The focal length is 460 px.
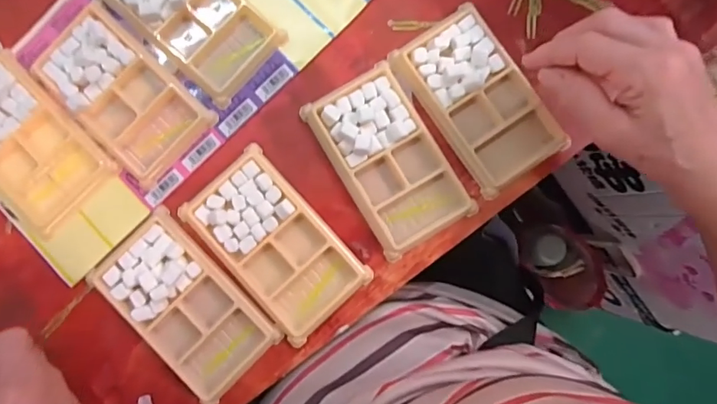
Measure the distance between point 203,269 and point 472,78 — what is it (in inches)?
9.95

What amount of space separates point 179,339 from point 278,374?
3.17 inches

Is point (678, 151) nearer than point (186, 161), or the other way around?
point (678, 151)

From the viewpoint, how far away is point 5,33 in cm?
33.7

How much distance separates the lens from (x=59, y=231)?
33.4 centimetres

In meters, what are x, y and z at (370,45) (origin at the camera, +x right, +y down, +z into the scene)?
(0.009, -0.127, 0.368)

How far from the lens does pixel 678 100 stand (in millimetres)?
271

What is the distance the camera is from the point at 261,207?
345mm

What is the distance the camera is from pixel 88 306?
34.0 centimetres

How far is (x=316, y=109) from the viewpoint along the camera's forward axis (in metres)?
0.353

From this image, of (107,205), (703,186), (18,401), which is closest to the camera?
(18,401)

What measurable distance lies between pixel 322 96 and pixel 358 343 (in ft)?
0.641

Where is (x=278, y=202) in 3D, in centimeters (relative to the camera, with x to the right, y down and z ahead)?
(-6.3, 0.1, 34.9)

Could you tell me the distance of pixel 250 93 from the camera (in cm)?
35.3

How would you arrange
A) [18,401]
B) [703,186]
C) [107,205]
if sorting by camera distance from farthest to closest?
[107,205] → [703,186] → [18,401]

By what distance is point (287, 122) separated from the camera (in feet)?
1.177

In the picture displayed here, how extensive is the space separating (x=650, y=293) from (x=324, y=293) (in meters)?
0.645

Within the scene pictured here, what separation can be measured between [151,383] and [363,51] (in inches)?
12.17

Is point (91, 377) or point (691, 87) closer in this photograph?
point (691, 87)

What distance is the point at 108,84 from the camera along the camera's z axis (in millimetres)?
330

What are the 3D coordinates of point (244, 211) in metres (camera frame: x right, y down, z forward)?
(-0.089, 0.007, 0.345)

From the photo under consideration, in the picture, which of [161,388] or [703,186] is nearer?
[703,186]

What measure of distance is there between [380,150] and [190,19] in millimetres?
186
